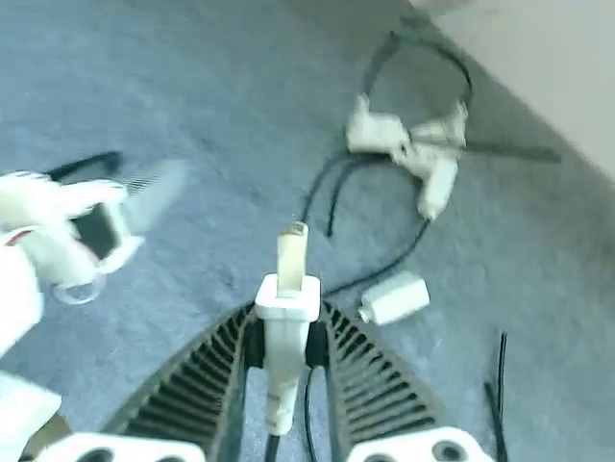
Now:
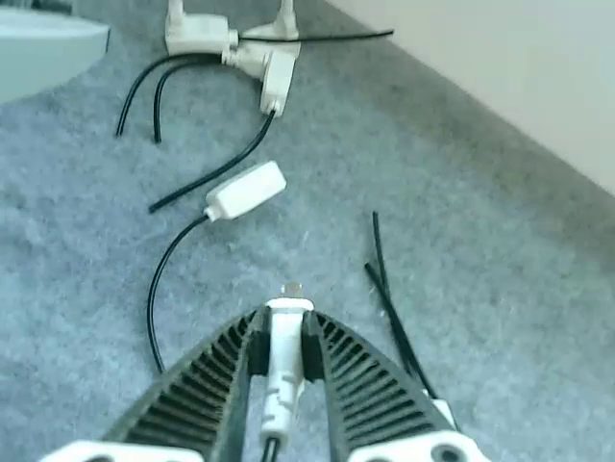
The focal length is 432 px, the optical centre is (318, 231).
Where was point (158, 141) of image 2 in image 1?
[329, 236]
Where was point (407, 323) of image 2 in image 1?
[511, 447]
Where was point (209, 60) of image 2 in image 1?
[380, 157]
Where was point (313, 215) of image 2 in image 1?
[446, 323]
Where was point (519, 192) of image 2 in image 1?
out of view
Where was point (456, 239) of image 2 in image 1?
[579, 368]
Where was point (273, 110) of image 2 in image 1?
[429, 218]
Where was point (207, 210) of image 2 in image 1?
[361, 311]
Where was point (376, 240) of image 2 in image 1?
[500, 359]
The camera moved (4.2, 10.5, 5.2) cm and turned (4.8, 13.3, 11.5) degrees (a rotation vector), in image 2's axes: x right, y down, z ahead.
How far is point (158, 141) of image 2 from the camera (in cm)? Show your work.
Same point in image 1: (329, 236)
Lens distortion: small
With the camera's turn undone = (329, 236) rotated by (-4.8, -13.3, -11.5) degrees = (232, 281)
Parallax in y = 281 − 141 = 140 px
Pixels from centre = 281 − 231 = 50 px
Depth = (focal length × move down − pixels from centre × move ahead) / parallax = (432 × 10.5 − 50 × 5.2) / 140 = (4536 − 260) / 140 = 4276 / 140 = 30.5 cm
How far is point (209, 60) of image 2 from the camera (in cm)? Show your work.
Same point in image 1: (380, 157)
Lens distortion: small
With the camera's turn undone = (380, 157) rotated by (-4.8, -13.3, -11.5) degrees = (267, 193)
Parallax in y = 193 − 60 = 133 px
Pixels from centre = 193 − 231 = -38 px
Depth = (focal length × move down − pixels from centre × move ahead) / parallax = (432 × 10.5 − (-38) × 5.2) / 133 = (4536 − (-197.6)) / 133 = 4733.6 / 133 = 35.6 cm
